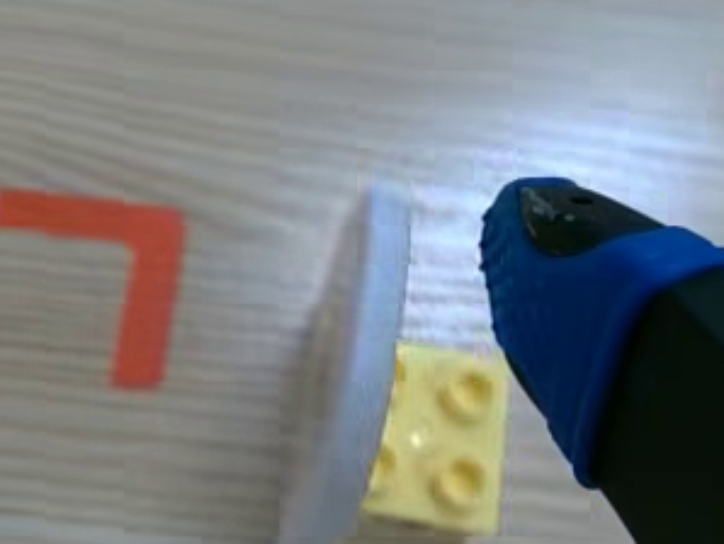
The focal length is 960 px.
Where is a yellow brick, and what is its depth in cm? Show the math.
Pixel: (438, 443)
Edge pixels: (428, 525), (464, 349)
Apparent size = sqrt((464 - 428)^2 + (525 - 349)^2) = 180 px
Actual size: about 3.3 cm
Distance from the camera = focal length * actual size / apparent size = 960 * 3.3 / 180 = 17.6 cm
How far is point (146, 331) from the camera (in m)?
0.20
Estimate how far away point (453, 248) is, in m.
0.21
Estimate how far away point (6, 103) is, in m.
0.22
